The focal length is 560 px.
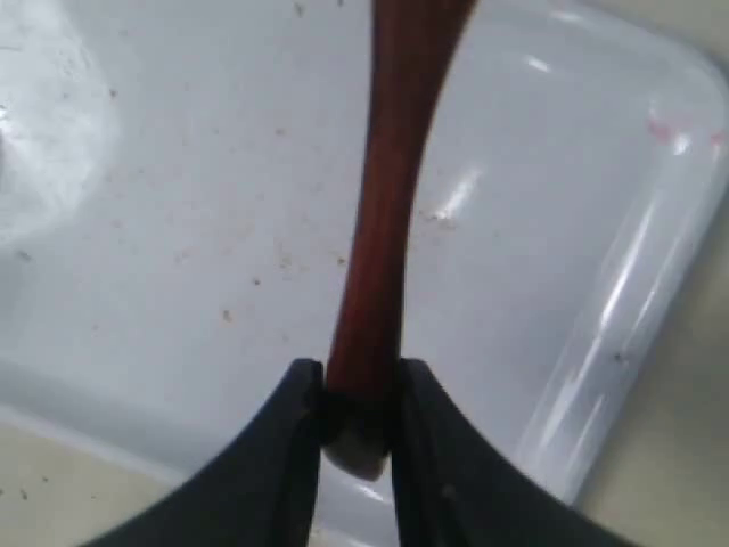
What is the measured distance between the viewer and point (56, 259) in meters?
0.191

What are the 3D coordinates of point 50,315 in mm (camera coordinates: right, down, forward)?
(-107, 22, 195)

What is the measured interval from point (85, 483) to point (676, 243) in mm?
216

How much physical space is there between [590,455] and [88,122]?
0.632 feet

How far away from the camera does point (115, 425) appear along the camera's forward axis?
0.199 metres

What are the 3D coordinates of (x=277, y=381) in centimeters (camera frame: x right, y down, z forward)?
(-2.9, 4.4, 19.2)

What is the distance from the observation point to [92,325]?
194 millimetres

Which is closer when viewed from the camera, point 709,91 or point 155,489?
point 709,91

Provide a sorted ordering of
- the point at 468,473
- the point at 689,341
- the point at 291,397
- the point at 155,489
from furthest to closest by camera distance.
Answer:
the point at 155,489 → the point at 689,341 → the point at 291,397 → the point at 468,473

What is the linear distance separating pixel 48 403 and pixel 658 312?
0.205 meters

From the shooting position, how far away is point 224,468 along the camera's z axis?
0.076 meters

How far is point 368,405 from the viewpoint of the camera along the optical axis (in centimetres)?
10.5

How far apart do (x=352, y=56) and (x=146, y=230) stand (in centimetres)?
8.8

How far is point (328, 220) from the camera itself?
0.595 ft

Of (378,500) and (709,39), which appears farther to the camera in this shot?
(378,500)

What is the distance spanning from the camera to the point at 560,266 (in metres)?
0.178

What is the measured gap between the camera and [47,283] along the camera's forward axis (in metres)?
0.193
